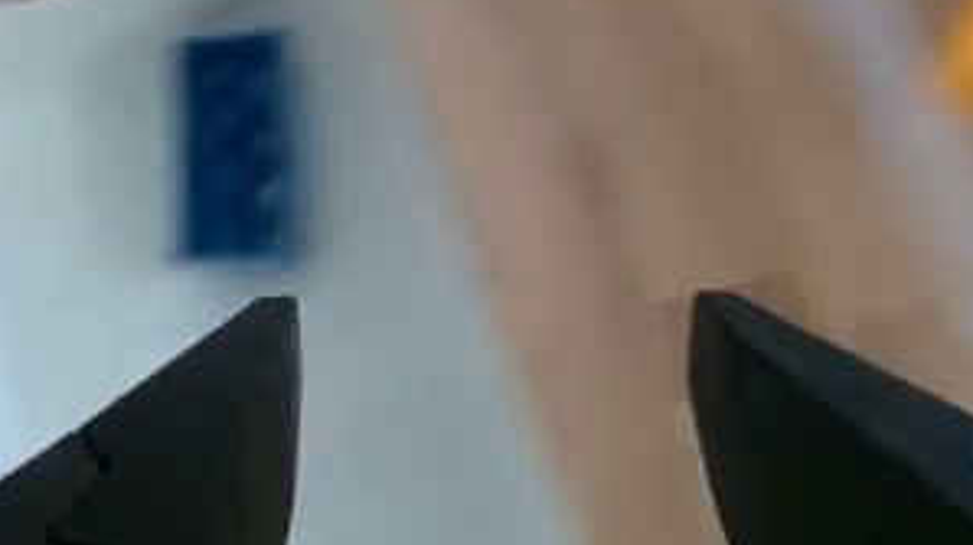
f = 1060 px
the blue block at [236, 73], width
Measure in inches. Answer in JSON.
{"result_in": 1.2}

how long is the thing, the blue block at [236, 73]
Measure in inches. Answer in JSON.
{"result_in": 2.5}

please estimate depth for the blue block at [236, 73]
Measure in inches. Answer in JSON.
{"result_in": 11.7}

